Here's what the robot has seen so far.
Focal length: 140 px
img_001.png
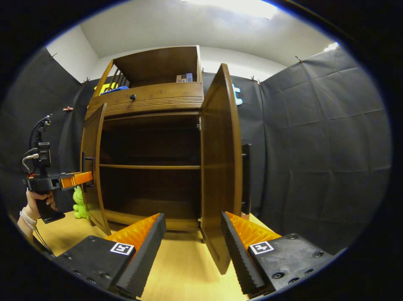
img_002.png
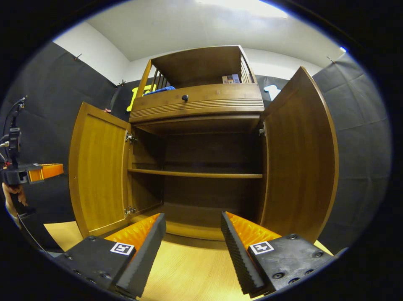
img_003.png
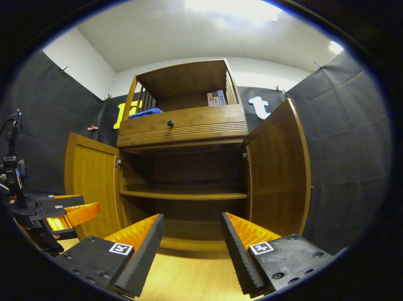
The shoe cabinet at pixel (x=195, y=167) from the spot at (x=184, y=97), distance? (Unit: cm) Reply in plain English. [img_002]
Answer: Somewhere around 45.7 cm.
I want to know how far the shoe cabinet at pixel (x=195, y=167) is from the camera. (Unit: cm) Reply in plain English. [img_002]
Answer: Estimated at 77.2 cm.
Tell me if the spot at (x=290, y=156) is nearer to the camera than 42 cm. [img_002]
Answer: yes
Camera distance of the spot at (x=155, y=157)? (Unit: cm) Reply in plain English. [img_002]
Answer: Close to 71.0 cm.
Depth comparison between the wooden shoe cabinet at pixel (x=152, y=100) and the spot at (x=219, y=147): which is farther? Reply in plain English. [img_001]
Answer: the wooden shoe cabinet at pixel (x=152, y=100)
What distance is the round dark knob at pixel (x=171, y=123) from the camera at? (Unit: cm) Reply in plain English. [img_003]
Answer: Around 49.0 cm.
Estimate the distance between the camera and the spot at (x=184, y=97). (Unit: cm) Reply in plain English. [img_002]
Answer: I'd say 46.6 cm.
